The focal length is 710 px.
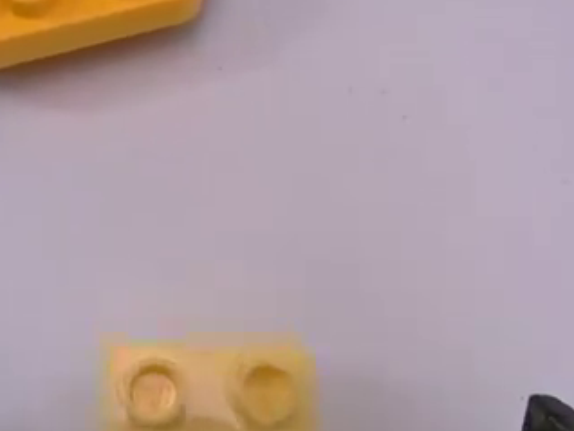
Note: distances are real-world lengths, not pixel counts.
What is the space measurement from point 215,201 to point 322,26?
0.163 feet

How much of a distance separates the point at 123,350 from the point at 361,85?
0.264 feet

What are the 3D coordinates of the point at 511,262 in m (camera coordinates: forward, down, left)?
(0.146, 0.009, -0.045)

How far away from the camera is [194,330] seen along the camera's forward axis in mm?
129

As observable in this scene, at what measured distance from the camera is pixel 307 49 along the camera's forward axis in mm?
156

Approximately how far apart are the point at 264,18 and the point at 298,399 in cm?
8.8

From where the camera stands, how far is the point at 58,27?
0.13m

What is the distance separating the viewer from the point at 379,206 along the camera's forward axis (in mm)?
145

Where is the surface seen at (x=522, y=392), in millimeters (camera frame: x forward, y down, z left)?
(137, 33, -44)

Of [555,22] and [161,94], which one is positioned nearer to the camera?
[161,94]

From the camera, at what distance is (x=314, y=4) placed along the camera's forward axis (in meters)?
0.16

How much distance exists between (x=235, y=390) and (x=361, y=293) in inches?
1.68

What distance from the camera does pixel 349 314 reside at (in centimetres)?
13.6

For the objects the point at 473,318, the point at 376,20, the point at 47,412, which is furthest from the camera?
the point at 376,20

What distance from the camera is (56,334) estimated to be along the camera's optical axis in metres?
0.12

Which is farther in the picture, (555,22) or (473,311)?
(555,22)

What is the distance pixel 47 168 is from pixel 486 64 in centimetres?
9.9

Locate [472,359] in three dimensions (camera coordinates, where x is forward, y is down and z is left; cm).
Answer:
(13.7, 2.7, -3.5)

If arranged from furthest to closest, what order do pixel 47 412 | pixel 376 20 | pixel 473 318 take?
pixel 376 20 > pixel 473 318 > pixel 47 412

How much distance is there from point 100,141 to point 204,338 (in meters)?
0.04

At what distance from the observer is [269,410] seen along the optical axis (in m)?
0.10

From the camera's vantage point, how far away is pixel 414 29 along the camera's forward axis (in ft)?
0.53
